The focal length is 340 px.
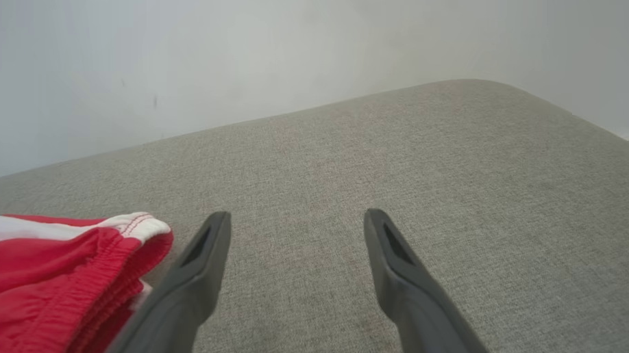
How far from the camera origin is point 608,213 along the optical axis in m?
0.191

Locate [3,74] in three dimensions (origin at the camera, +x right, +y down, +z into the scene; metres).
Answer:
(-0.419, -0.138, 0.450)

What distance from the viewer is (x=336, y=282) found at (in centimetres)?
16.7

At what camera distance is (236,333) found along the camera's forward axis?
0.149m

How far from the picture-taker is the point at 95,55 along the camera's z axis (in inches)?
18.19

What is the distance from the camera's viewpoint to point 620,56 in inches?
22.77

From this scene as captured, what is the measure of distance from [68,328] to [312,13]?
0.468 metres

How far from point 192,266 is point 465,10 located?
1.845 feet

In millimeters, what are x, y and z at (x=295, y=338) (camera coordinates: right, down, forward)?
(-8, 73, 145)

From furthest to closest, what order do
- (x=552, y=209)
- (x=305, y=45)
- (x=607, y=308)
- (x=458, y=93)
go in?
1. (x=305, y=45)
2. (x=458, y=93)
3. (x=552, y=209)
4. (x=607, y=308)

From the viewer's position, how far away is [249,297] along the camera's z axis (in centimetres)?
16.4

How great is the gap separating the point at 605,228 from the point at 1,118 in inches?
26.88

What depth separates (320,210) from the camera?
0.704ft

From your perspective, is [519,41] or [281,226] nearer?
[281,226]

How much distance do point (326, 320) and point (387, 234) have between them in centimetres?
7.4

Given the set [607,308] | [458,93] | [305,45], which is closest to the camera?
[607,308]

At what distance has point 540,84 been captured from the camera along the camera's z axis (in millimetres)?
583

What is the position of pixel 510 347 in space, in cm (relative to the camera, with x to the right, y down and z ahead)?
(8.2, 7.1, 13.3)

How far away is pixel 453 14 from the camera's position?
1.682 feet

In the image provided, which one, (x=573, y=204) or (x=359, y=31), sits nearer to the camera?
(x=573, y=204)

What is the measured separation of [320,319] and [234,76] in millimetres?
430

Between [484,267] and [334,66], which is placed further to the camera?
[334,66]

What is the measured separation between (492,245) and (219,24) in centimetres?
44.1
